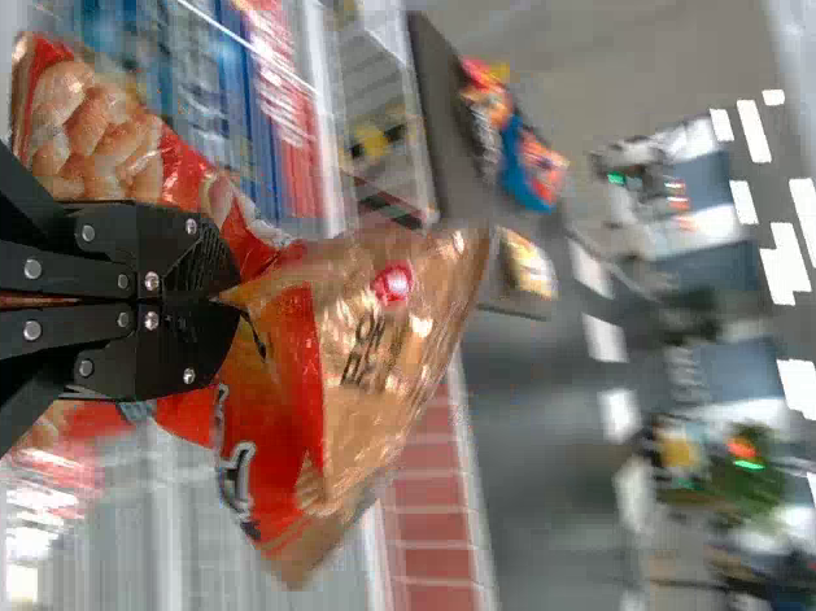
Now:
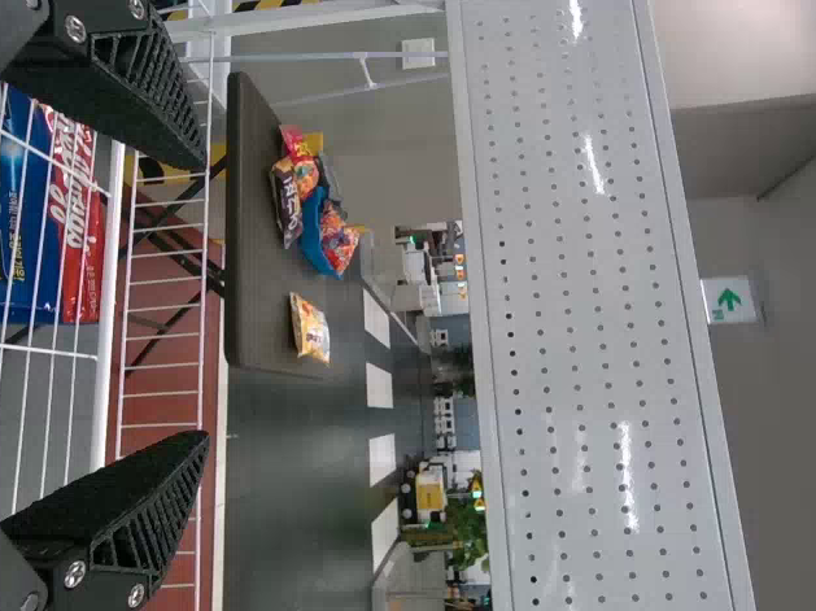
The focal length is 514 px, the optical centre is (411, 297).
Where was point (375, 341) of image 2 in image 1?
[591, 292]
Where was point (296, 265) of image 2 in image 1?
[503, 201]
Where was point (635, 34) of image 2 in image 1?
out of view
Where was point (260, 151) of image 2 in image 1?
[448, 90]
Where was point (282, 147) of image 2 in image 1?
[466, 79]
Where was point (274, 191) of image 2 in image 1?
[467, 125]
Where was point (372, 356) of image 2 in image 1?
[592, 307]
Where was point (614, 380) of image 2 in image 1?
out of view
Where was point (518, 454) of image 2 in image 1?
out of view
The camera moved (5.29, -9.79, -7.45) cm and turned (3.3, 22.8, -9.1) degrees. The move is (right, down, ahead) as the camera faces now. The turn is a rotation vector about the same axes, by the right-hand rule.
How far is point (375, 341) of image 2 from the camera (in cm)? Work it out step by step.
Match in image 1: (591, 292)
Lens distortion: small
Without the rotation = (591, 292) rotated by (-3.3, -22.8, 9.1) degrees = (377, 333)
Shift in y = 333 - 341 = -8 px, too small to triangulate
Depth ≈ 641.5 cm
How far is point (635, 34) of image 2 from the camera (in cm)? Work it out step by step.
Match in image 1: out of view, so can't triangulate
Depth ≈ 46.6 cm
